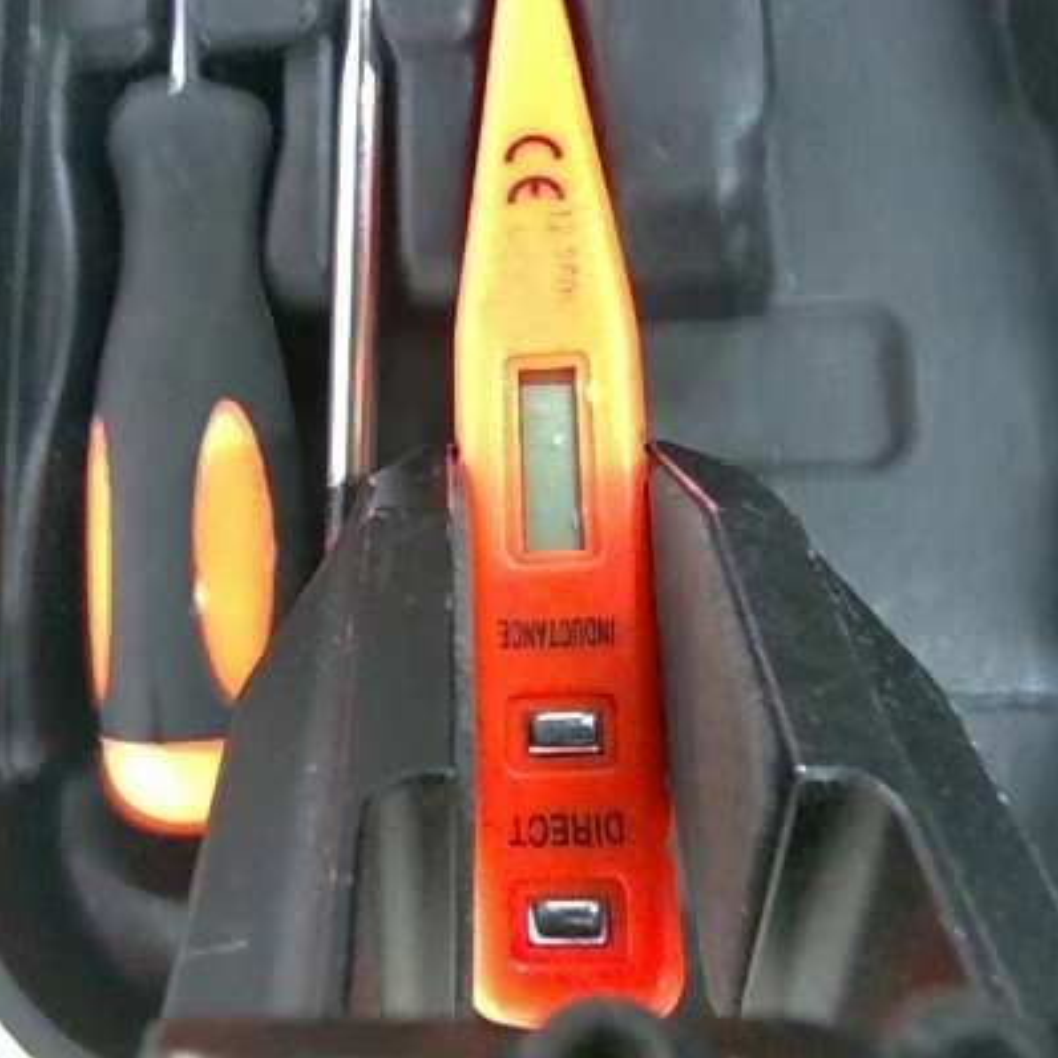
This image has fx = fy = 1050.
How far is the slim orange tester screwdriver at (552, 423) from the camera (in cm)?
9.4
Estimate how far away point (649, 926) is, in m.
0.083
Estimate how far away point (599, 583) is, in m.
0.087
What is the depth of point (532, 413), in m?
0.091
